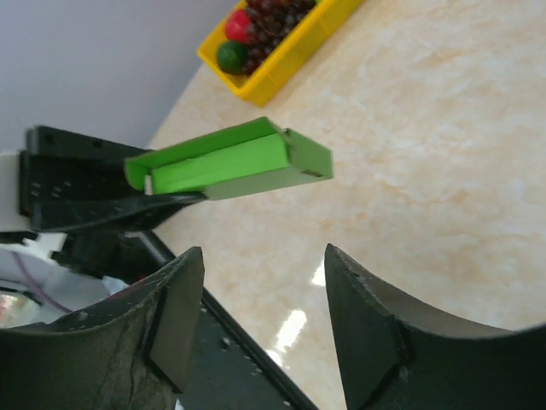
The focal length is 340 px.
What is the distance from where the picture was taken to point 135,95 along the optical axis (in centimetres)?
78.8

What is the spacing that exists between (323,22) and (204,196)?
1.432 feet

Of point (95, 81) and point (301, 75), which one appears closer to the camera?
point (301, 75)

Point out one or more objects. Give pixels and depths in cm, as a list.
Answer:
- box (239,162): 22.6 cm

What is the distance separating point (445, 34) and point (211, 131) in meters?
0.44

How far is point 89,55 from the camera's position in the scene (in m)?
0.70

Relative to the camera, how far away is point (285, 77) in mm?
593

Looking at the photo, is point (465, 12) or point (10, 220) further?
point (465, 12)

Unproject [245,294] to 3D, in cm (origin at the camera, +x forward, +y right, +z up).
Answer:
(47.6, -3.9, -12.3)

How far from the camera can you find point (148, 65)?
0.78 m

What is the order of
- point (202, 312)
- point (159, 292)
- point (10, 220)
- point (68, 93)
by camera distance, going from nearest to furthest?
point (159, 292), point (10, 220), point (202, 312), point (68, 93)

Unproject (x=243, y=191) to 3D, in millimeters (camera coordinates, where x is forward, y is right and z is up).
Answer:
(273, -24, 13)

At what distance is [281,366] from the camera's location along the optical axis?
0.40 metres

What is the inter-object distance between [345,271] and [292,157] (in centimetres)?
11.3

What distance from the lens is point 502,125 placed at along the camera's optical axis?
1.198 ft

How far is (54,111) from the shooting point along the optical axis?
70.1 cm

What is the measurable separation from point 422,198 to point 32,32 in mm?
748

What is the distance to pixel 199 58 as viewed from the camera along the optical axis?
84.2 cm
